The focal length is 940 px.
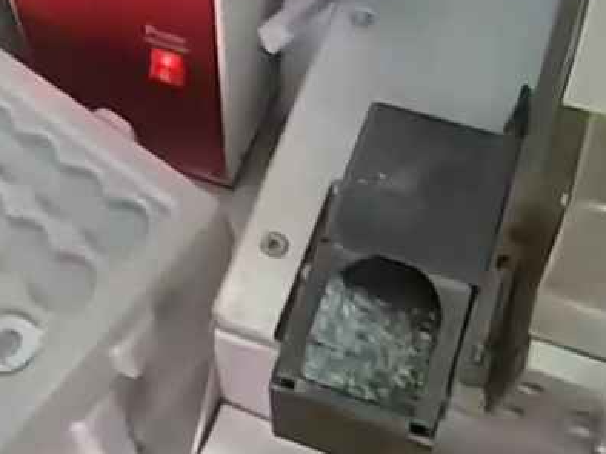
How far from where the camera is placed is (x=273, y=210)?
392mm

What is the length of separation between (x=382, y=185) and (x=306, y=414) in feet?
0.266

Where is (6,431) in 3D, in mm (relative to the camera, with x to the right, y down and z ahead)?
(-120, 83, 377)

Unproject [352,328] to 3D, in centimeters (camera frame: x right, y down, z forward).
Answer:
(1.8, 3.8, 35.7)

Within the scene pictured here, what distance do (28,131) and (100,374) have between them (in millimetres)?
129

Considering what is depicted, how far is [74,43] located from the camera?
53.0cm

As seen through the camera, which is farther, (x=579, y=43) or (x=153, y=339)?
(x=153, y=339)

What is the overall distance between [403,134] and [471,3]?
0.146 m

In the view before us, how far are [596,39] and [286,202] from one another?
13.6 centimetres

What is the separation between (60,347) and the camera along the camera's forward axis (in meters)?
0.394

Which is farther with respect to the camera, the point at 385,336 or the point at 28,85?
the point at 28,85

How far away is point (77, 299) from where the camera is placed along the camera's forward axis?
40.8 cm

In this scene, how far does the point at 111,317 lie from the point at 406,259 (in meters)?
0.150

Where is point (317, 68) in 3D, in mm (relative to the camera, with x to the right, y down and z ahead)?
(7, -72, 427)

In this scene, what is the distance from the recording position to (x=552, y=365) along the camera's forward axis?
0.302m

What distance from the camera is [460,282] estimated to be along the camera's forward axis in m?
0.309

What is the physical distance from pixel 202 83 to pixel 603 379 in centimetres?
26.0

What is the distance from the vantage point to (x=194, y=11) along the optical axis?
42.7 centimetres

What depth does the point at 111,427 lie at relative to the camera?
0.433 m

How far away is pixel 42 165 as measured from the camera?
1.483 ft
